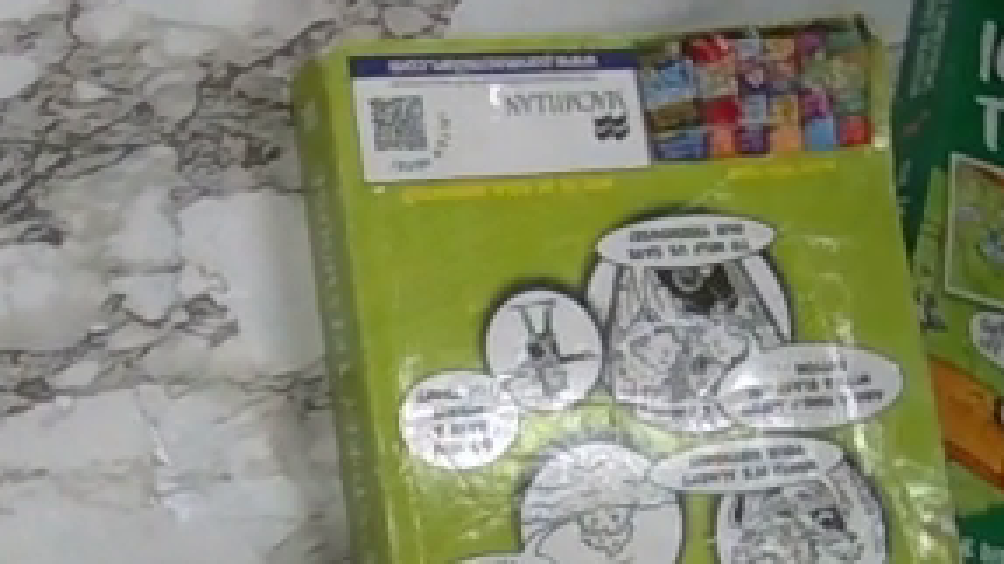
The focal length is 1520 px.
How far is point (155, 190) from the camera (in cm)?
32.8
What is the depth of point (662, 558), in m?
0.326
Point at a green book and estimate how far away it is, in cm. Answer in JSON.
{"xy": [638, 443], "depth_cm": 32.9}
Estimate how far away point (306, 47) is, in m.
0.347
